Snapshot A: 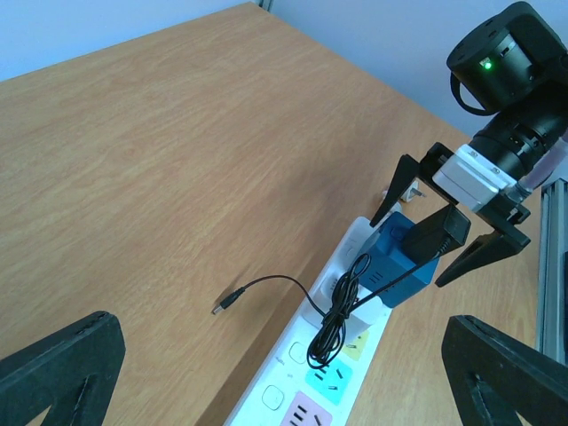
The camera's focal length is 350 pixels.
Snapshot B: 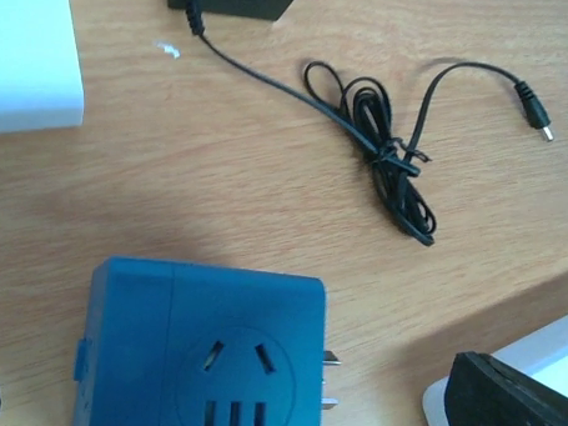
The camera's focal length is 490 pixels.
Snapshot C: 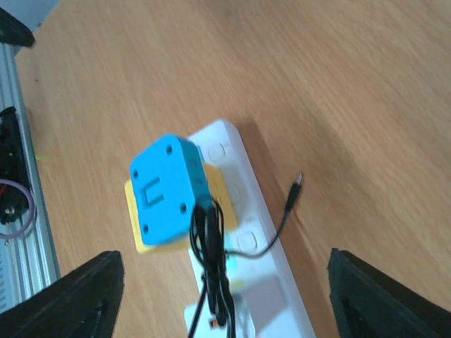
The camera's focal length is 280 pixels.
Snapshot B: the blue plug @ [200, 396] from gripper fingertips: 2.4 centimetres
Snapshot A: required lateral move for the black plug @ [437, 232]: right
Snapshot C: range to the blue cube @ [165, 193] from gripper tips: 8.6 centimetres
